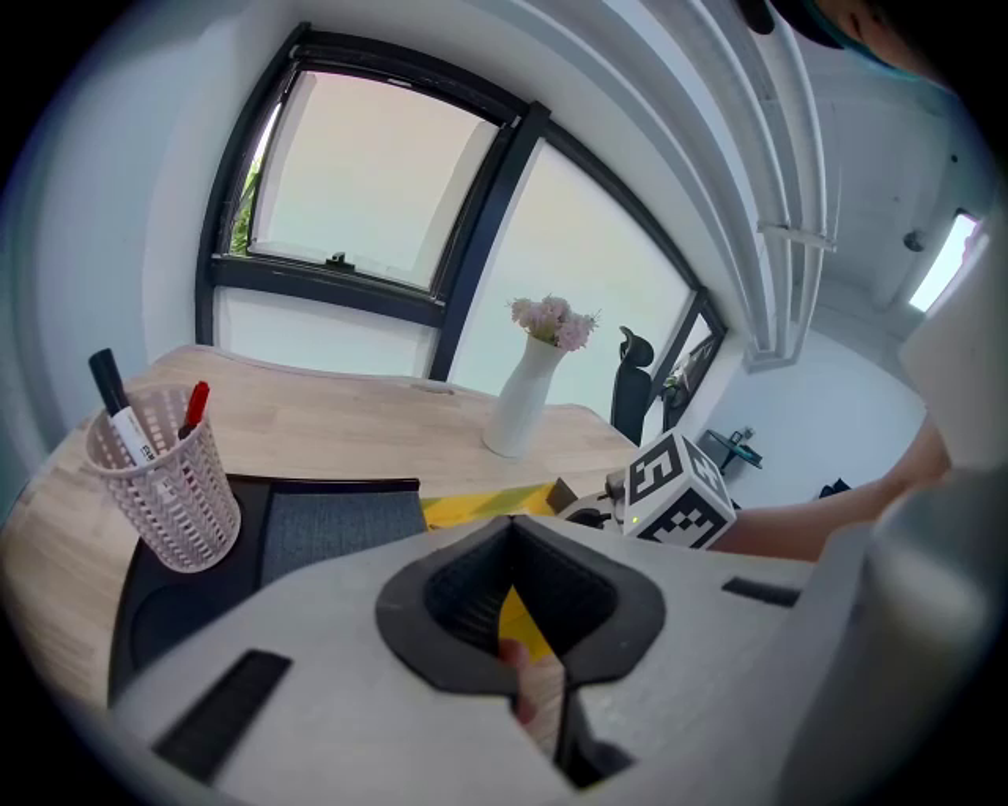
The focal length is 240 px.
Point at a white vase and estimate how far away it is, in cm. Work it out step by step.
Position in the image: (523, 395)
Opposite edges: (502, 390), (541, 406)
Size in pixels = √((541 − 502)² + (406 − 390)²) = 42 px
Actual size ≈ 8.0 cm
Depth = focal length × actual size ÷ size in pixels = 240 × 8.0 ÷ 42 = 45.7 cm
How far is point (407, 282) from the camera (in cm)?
89.4
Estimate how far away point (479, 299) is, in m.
0.929
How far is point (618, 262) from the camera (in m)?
1.117
